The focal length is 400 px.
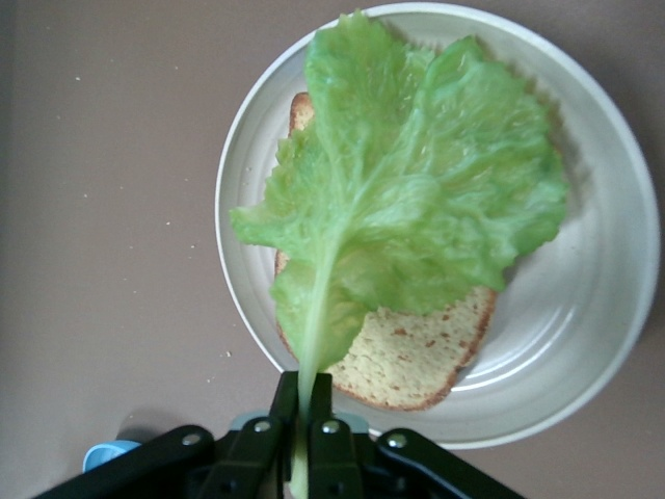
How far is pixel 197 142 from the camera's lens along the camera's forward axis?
0.843ft

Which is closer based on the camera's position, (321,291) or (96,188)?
(321,291)

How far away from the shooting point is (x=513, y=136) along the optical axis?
143 millimetres

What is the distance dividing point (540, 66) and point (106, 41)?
0.276 metres

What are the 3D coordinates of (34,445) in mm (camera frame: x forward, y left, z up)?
(543, 408, -264)

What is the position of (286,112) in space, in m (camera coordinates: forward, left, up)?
(0.199, 0.024, 0.069)

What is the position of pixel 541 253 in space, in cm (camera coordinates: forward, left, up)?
(16.8, -8.7, -0.1)

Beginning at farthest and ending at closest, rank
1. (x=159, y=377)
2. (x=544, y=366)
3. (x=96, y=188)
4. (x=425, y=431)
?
(x=159, y=377) > (x=96, y=188) > (x=425, y=431) > (x=544, y=366)

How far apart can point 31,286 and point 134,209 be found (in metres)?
0.218

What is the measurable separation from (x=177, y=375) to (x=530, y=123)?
31.8 cm

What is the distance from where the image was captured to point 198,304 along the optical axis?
0.975 ft

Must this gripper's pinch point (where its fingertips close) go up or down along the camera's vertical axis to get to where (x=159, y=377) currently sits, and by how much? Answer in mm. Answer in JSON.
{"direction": "down", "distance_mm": 51}

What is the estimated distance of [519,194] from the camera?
0.470 ft

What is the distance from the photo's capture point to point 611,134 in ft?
0.441

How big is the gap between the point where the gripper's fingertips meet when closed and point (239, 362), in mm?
144

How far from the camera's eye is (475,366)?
19.1 cm

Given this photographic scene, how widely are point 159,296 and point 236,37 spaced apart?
0.661 ft

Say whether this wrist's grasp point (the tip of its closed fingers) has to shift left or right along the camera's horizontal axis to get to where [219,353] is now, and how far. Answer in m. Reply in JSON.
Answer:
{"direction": "left", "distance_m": 0.076}

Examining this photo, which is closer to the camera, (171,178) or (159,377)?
(171,178)

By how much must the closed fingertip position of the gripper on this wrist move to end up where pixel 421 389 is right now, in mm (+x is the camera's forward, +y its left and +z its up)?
(27, -52, -6)

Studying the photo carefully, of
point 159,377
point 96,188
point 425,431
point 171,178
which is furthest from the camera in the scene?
point 159,377

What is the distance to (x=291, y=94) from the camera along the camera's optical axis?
0.632ft

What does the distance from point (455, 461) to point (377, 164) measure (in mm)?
99

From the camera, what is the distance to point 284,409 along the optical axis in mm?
130

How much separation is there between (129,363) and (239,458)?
319mm

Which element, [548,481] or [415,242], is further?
[548,481]

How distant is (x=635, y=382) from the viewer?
0.172 meters
